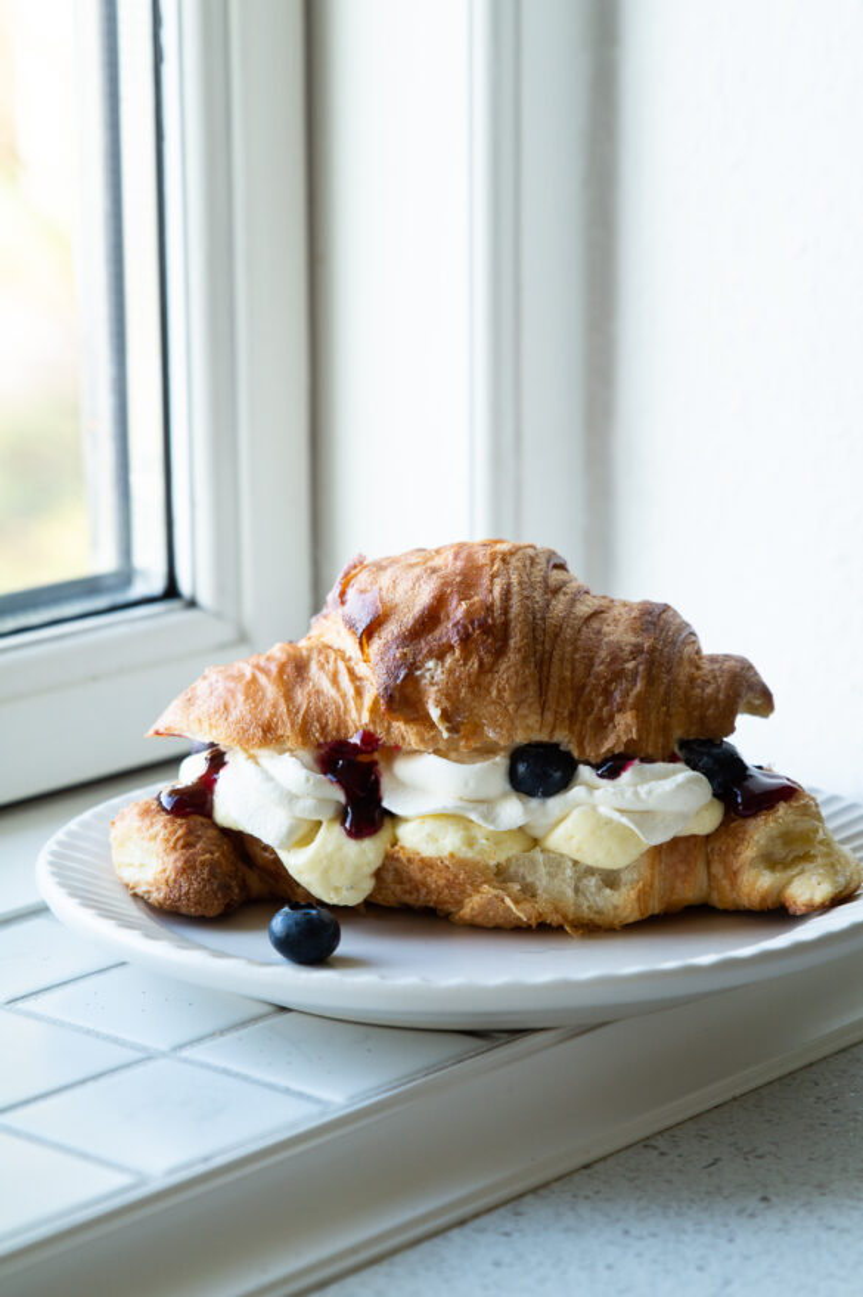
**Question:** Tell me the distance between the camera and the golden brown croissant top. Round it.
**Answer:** Roughly 56cm.

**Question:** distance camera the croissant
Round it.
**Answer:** Roughly 56cm.

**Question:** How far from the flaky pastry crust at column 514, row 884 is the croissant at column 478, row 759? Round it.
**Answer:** Roughly 3cm.

